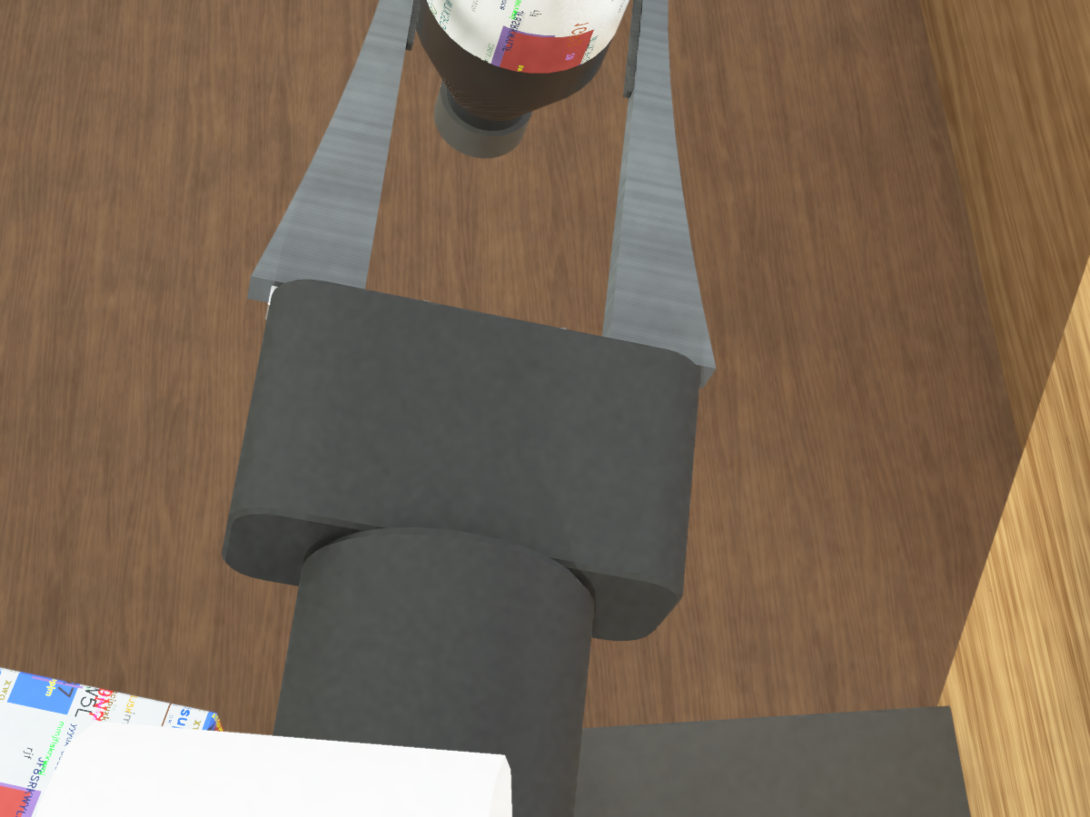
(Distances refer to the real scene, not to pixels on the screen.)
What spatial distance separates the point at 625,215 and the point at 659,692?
1075 millimetres

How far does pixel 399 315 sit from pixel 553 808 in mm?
122

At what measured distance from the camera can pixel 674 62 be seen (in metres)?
1.92

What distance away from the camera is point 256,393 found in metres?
0.45

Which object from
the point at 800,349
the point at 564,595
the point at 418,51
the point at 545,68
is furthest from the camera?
the point at 418,51

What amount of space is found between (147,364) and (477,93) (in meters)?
1.23

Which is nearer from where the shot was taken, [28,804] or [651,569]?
[651,569]

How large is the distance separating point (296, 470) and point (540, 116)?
1.48 m

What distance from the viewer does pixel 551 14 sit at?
20.39 inches

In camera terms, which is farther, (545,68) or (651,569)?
(545,68)

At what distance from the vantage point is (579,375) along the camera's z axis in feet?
1.51

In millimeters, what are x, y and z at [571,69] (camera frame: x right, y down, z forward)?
(8, -97, 547)

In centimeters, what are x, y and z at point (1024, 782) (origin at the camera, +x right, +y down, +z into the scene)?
(16.8, 13.1, 67.3)

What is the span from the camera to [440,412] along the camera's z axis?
1.471ft

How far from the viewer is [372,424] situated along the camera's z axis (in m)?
0.44

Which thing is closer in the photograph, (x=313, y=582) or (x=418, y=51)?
(x=313, y=582)

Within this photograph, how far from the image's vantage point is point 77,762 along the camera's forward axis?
26.3cm

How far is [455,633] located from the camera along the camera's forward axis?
41.4 centimetres

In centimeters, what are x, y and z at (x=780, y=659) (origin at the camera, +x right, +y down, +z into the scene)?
(19.0, 20.3, 155.3)

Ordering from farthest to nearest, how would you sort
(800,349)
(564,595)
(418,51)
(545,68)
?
(418,51), (800,349), (545,68), (564,595)

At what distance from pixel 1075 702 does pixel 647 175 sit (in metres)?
0.23

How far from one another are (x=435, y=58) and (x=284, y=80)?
1.40 m

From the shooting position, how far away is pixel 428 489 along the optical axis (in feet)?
1.44
